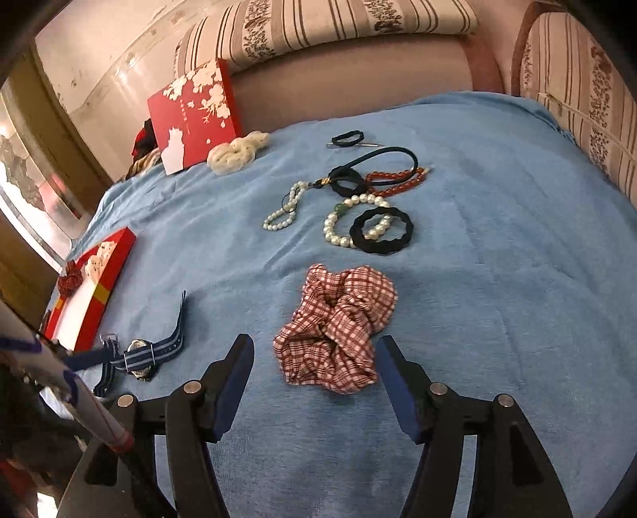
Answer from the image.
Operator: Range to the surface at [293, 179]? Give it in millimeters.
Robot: That's 299 mm.
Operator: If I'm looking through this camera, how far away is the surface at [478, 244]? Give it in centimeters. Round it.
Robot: It's roughly 17 cm from the lens.
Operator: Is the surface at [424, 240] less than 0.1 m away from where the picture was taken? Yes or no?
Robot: No.
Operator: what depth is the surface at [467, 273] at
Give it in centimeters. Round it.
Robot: Its depth is about 16 cm.
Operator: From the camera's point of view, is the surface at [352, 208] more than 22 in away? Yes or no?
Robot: No.
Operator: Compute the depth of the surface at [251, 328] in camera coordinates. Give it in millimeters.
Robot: It's about 189 mm away.
